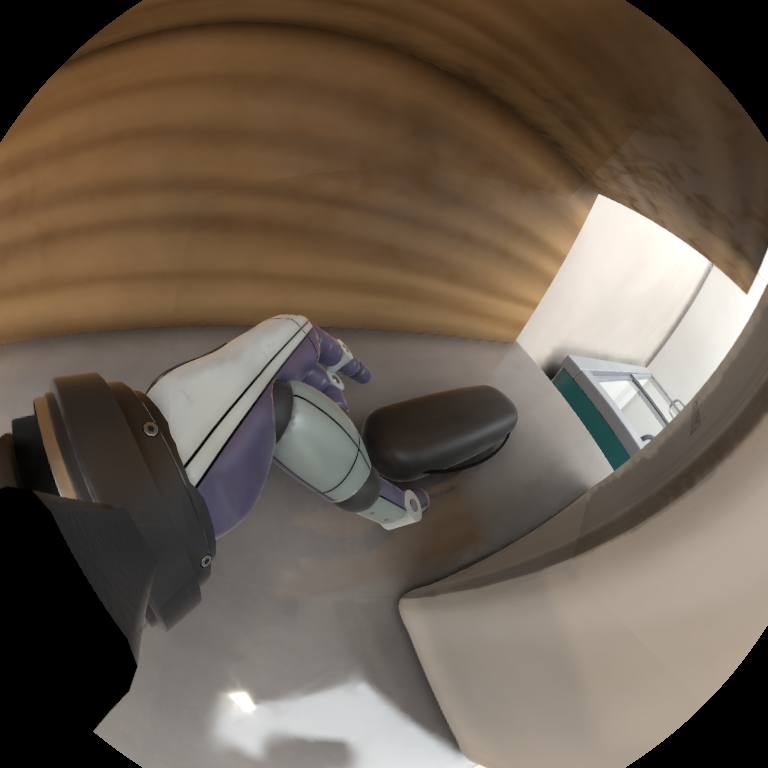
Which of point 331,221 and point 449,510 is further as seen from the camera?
point 331,221

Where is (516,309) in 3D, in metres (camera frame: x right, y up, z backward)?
(0.201, 0.113, -0.370)

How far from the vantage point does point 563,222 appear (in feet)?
0.882

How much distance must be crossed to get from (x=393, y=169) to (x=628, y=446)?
592 millimetres

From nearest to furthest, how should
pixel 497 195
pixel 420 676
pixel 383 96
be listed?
pixel 420 676
pixel 383 96
pixel 497 195

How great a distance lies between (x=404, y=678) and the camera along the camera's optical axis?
0.291ft

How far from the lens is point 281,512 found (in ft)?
0.483

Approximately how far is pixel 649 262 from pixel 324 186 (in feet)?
2.656

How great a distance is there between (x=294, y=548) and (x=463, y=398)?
6.56 inches

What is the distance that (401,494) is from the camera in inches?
4.61

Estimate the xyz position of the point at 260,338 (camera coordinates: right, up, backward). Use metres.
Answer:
(-0.043, 0.016, -0.088)

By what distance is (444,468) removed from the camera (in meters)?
0.187

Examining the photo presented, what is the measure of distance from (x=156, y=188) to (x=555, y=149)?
1.323 feet

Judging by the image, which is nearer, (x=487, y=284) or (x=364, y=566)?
(x=364, y=566)

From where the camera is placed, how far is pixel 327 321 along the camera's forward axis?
0.953 feet

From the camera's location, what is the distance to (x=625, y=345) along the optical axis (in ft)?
2.399

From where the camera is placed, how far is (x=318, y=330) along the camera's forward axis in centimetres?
13.6

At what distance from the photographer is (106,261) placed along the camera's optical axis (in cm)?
14.0

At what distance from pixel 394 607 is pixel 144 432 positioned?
0.517 feet

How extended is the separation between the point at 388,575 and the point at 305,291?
252mm

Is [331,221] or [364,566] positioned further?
[331,221]

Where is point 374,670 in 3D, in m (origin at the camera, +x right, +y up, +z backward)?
(-0.005, -0.157, -0.090)

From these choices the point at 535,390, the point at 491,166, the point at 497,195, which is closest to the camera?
the point at 491,166
